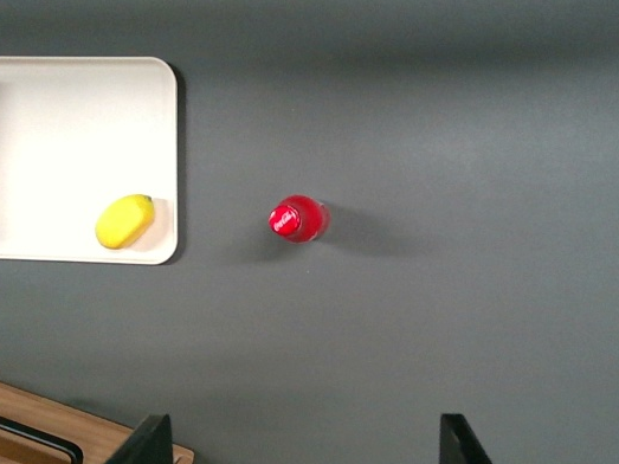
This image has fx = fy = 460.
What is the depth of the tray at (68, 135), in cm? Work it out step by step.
Actual size ≈ 26.8 cm
Edge pixels: (60, 259), (62, 58)
Size in pixels = √((62 − 60)² + (259 − 58)²) = 201 px
Distance from the camera = focal length × actual size / size in pixels = 460 × 26.8 / 201 = 61.3 cm
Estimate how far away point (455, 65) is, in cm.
55.9
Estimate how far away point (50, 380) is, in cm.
64.7
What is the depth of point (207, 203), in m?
0.601
